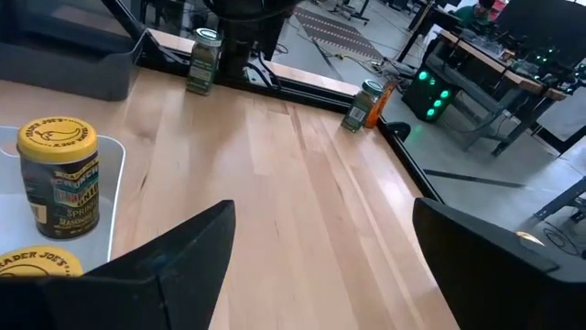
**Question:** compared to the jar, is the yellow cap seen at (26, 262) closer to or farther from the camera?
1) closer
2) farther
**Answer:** 1) closer

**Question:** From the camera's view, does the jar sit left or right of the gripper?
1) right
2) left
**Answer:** 2) left

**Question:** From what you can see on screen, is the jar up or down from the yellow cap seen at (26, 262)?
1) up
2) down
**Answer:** 1) up

